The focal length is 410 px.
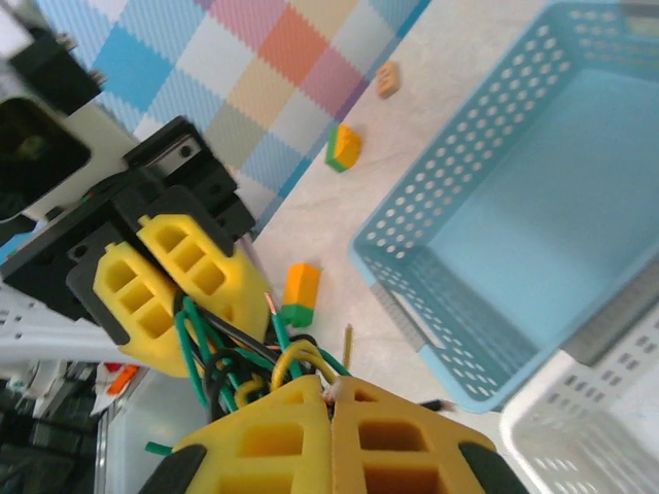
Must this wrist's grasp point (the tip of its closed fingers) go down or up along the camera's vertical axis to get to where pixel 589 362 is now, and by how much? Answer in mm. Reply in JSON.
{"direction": "down", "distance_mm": 32}

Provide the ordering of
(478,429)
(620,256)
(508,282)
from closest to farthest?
(620,256) → (478,429) → (508,282)

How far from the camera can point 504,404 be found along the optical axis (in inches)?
9.73

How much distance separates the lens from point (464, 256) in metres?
0.398

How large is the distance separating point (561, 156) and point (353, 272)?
10.12 inches

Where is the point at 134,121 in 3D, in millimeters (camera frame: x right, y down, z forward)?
(-288, -192, 608)

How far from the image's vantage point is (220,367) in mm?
127

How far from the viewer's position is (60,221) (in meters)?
0.163

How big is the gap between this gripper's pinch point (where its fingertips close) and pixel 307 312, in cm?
43.7

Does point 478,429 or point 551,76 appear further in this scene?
point 551,76

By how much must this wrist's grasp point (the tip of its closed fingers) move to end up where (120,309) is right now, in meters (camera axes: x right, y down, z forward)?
(-0.075, -0.013, 0.053)

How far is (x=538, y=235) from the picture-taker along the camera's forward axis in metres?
0.353

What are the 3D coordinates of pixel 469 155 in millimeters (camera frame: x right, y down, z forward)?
(141, -91, 395)

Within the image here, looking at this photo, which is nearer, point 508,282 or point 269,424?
point 269,424

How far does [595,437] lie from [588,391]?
4.4 centimetres

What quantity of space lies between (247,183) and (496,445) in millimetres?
570

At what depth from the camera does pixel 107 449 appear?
82.7 cm

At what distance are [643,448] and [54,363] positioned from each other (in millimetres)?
1372

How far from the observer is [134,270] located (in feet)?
0.495

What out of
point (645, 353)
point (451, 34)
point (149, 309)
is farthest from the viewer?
point (451, 34)

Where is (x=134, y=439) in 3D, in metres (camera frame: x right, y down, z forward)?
(-0.359, 0.362, 0.757)

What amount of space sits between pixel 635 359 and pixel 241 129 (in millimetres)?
604

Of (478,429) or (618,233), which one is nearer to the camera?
(618,233)

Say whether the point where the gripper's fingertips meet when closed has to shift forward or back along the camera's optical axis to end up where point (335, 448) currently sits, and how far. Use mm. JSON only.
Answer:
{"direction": "back", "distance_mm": 31}

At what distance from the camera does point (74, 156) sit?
14.1cm

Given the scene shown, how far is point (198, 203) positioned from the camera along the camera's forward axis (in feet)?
0.525

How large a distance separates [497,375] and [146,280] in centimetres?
28.5
